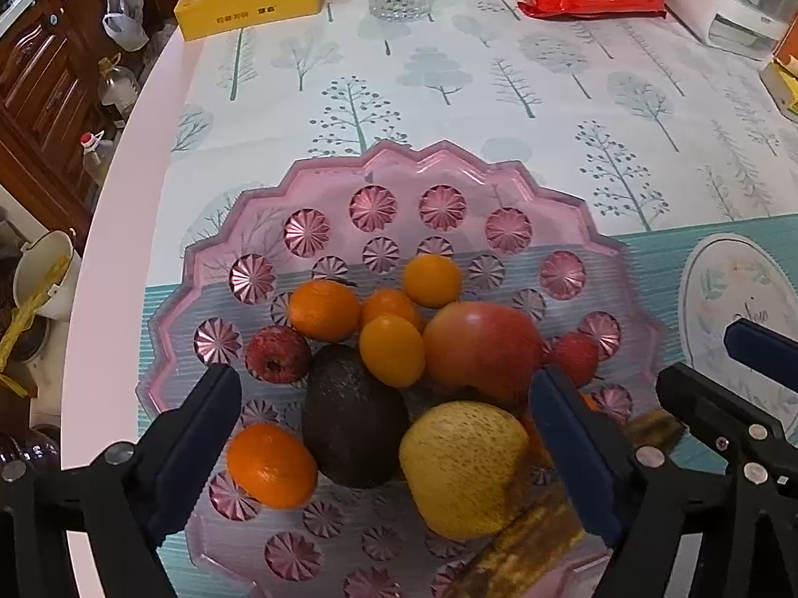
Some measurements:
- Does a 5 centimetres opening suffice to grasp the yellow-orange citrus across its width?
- yes
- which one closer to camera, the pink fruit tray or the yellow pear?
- the yellow pear
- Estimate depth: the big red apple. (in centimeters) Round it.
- around 19 centimetres
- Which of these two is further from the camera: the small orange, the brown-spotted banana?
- the small orange
